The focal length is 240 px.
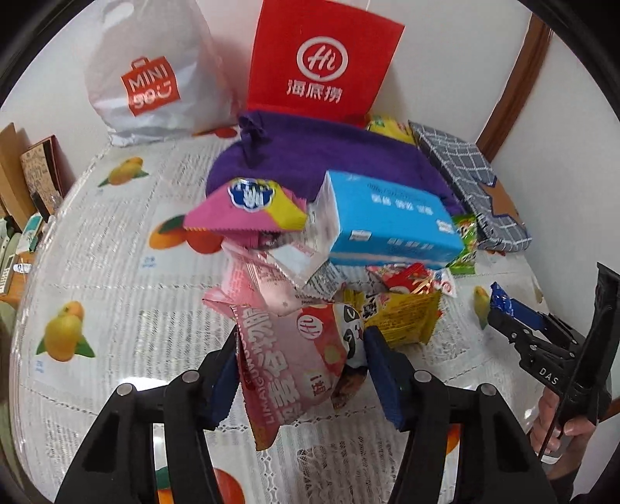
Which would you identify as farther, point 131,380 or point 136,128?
point 136,128

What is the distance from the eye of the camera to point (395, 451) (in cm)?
14.6

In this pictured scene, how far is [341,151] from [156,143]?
322 mm

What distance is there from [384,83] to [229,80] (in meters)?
0.350

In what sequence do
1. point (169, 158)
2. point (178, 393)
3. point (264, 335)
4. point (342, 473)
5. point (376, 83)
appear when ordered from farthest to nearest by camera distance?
point (376, 83), point (169, 158), point (342, 473), point (264, 335), point (178, 393)

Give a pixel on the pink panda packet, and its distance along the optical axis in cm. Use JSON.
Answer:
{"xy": [298, 357], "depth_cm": 9.0}

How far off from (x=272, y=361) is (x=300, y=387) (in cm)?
1.5

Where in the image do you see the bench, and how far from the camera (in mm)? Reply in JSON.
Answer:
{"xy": [116, 271], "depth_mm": 179}

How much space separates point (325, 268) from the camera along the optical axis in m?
0.198

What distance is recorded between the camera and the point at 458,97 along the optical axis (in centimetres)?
42.0

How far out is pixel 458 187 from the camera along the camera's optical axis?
1.124 feet

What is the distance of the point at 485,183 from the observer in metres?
0.436

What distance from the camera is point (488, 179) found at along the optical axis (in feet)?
1.437

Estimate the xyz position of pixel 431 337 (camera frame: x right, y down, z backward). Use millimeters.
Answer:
(129, 69, -213)

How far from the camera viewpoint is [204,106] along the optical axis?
294 millimetres

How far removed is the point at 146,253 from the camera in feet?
0.650

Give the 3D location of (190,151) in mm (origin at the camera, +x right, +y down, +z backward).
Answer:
(-177, -180, -300)

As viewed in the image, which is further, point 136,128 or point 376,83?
point 376,83

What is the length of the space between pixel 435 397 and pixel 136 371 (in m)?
0.195
